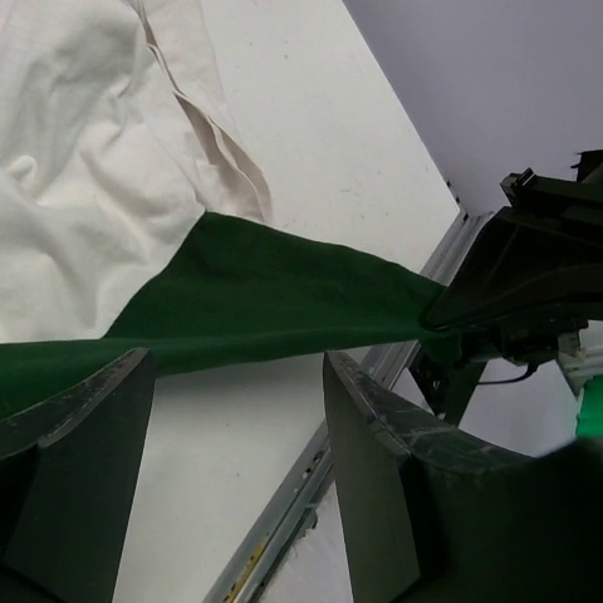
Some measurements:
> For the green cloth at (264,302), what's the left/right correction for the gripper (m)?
right 0.011 m
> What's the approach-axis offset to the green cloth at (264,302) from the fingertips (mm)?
about 141 mm
